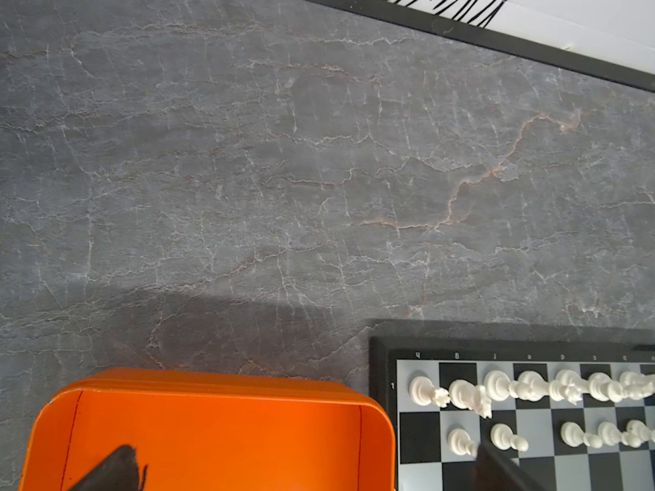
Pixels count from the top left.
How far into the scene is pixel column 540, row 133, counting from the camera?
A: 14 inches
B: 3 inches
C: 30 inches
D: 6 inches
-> A
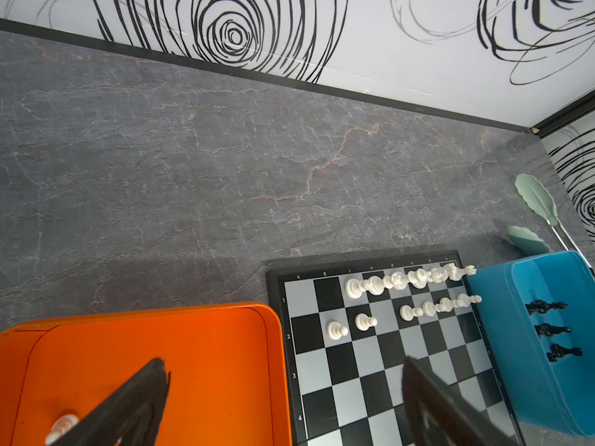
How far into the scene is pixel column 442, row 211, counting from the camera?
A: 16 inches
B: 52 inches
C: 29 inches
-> A
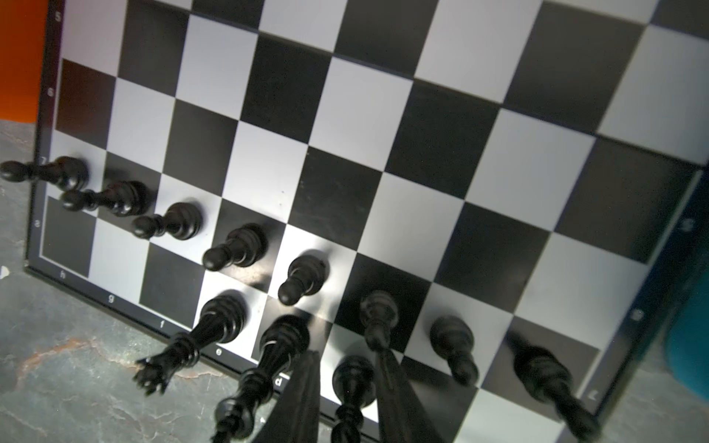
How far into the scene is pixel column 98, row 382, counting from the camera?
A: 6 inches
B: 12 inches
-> A
